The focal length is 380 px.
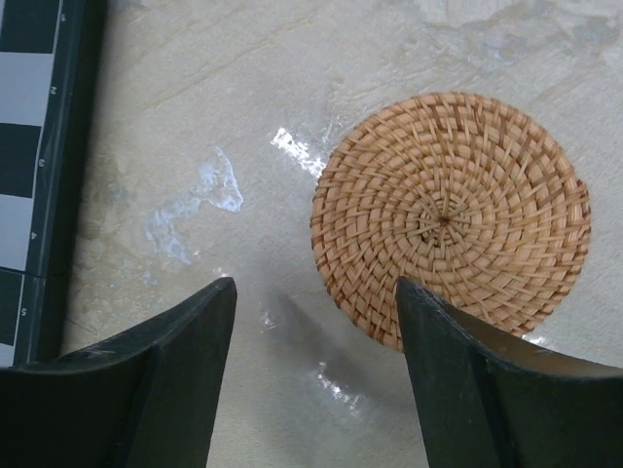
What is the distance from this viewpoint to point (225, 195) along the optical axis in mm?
182

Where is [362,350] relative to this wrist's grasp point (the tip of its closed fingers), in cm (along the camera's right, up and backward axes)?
(2.0, -3.0, -1.6)

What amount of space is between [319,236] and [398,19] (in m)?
0.100

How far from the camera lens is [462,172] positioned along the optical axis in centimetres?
15.5

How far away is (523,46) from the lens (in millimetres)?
152

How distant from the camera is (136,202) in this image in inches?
7.65

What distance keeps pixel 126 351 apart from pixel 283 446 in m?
0.121

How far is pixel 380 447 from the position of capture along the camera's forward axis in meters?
0.162

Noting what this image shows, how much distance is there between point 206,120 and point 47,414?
0.517 ft

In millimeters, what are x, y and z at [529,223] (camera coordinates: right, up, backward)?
(82, 6, -149)

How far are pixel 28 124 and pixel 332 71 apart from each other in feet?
0.493

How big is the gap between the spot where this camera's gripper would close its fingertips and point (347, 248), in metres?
0.025

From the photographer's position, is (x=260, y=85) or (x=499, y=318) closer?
(x=499, y=318)

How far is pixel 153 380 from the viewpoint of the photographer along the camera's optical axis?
77 mm

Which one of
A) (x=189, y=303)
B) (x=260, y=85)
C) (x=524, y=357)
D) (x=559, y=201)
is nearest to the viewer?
(x=524, y=357)

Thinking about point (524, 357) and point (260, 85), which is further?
point (260, 85)

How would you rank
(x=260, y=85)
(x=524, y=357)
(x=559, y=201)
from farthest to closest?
(x=260, y=85) → (x=559, y=201) → (x=524, y=357)

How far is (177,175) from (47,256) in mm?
73

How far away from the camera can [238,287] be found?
180 mm

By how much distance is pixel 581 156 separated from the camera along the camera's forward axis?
146mm

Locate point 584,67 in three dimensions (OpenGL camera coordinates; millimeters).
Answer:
(103, 67, -147)

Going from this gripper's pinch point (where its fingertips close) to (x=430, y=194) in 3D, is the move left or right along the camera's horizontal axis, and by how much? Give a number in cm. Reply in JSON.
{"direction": "right", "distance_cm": 4.7}

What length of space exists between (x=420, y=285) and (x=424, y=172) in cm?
5.1

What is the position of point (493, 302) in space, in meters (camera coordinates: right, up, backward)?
(0.069, -0.025, -0.152)

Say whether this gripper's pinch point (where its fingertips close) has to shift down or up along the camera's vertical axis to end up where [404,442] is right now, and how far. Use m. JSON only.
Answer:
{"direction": "down", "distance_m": 0.067}

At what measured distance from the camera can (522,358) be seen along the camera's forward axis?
0.071m

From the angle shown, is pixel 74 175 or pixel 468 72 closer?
pixel 468 72
